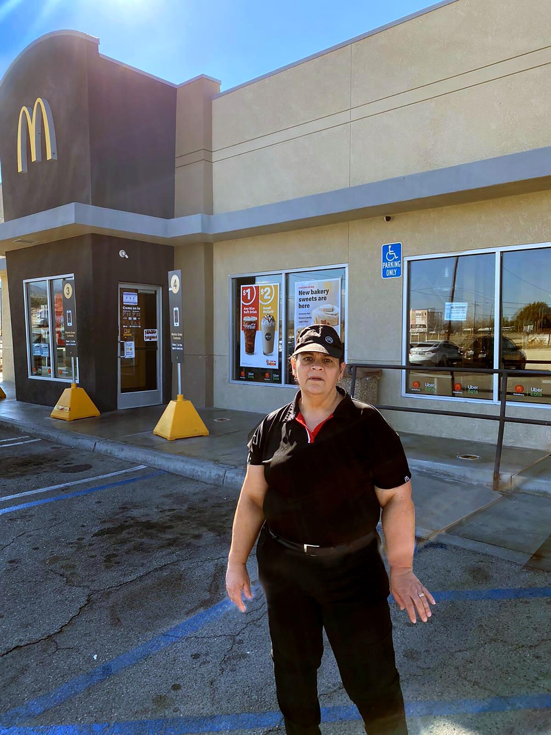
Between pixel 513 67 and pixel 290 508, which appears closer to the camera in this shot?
pixel 290 508

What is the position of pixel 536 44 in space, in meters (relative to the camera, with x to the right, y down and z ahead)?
(3.34, -4.12, 6.91)

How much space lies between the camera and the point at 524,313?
293 inches

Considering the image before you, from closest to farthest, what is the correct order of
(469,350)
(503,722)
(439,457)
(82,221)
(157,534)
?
(503,722)
(157,534)
(439,457)
(469,350)
(82,221)

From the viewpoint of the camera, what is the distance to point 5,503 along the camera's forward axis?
228 inches

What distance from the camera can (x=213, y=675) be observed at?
2.88 meters

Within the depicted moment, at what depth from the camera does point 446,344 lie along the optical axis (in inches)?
319

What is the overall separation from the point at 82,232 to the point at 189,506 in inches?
267

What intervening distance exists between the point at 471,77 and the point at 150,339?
7468 mm

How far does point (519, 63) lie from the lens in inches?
278

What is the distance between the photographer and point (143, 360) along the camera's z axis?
11359mm

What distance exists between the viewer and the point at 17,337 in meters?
12.7

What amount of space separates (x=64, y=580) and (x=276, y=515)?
8.61 feet

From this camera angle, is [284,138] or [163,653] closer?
[163,653]

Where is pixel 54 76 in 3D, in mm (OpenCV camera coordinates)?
(-4329, -5687, 10586)

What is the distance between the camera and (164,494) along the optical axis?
6.07 metres

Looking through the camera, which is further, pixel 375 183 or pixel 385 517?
pixel 375 183

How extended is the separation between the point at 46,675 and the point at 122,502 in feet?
9.54

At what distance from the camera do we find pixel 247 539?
234 centimetres

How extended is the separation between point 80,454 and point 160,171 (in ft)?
20.4

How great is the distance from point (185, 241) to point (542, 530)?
8.71m

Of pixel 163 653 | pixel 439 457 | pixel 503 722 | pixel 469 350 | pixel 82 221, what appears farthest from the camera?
pixel 82 221

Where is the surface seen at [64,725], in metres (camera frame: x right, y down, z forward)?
(-0.99, 1.68, 2.54)
